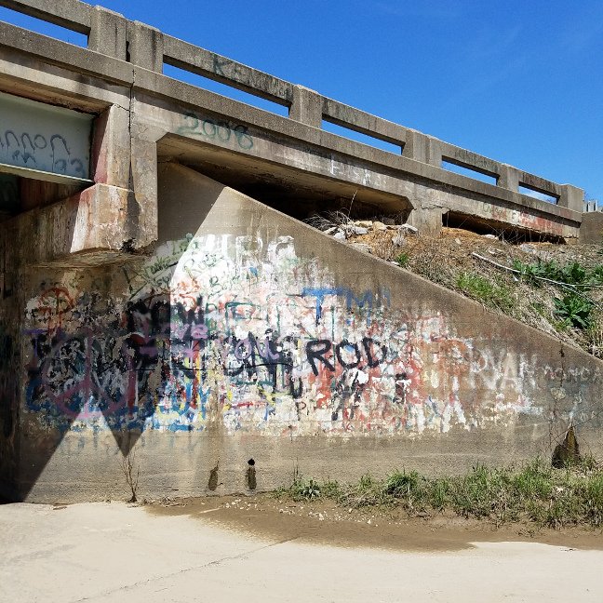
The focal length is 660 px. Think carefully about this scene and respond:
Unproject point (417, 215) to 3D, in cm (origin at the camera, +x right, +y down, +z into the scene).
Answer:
(195, -145, 1117)

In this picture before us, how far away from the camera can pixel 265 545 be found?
643 centimetres

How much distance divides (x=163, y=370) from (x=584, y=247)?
8.59 m

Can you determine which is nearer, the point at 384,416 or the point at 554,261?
the point at 384,416

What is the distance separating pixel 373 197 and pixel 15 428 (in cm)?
634

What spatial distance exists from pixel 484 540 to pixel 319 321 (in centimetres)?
306

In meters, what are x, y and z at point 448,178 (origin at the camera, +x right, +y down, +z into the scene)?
(2.59, -2.18, 11.76)

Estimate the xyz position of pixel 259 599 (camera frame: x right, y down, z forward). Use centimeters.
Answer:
(-32, 225, 502)

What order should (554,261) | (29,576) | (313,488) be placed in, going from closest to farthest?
(29,576)
(313,488)
(554,261)

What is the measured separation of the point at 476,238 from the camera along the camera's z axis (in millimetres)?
11508

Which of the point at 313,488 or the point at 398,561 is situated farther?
the point at 313,488

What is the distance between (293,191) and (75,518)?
5.57 m

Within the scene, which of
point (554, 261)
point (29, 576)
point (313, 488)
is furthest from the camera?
point (554, 261)

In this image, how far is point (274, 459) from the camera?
7910mm

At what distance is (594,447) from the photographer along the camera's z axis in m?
7.90

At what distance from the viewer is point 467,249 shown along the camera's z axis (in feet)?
33.7

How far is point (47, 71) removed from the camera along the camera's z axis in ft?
22.0

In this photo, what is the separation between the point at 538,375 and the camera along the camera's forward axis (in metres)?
7.92

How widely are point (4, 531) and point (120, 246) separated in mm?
3157

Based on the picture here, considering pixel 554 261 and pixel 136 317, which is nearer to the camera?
pixel 136 317

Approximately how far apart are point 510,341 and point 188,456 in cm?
406

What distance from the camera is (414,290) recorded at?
8.04 metres

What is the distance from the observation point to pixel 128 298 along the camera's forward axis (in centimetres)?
802
